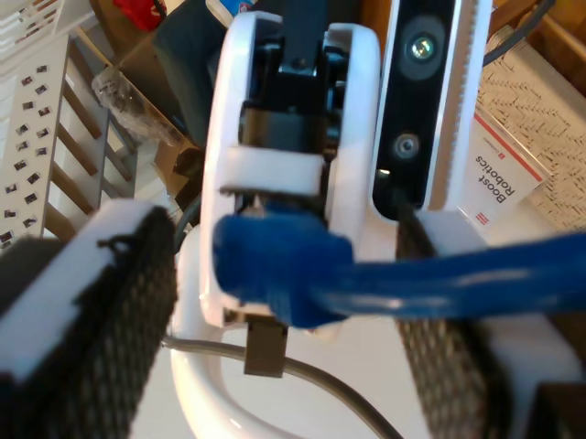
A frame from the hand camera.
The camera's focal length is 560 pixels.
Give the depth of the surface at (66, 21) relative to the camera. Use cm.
407.6 cm
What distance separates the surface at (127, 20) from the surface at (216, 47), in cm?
198.8 cm
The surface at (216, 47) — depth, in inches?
81.2 in
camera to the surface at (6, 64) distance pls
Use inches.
159.9 in
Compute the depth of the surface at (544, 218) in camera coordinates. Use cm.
158.2 cm
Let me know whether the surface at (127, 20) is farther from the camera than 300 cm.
Yep
